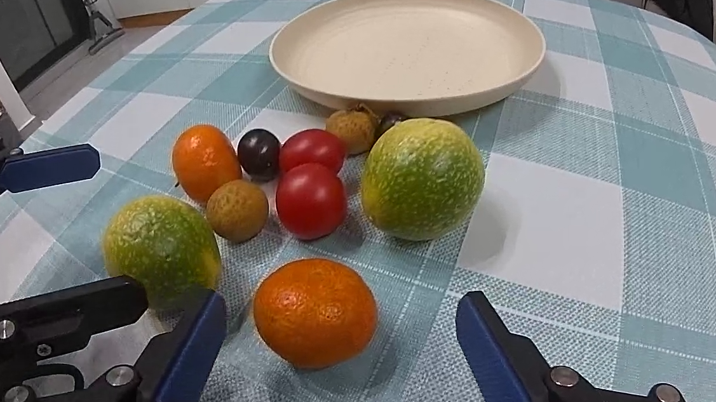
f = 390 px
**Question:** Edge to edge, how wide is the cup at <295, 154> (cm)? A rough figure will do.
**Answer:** No cup in view.

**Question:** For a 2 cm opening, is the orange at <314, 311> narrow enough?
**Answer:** No.

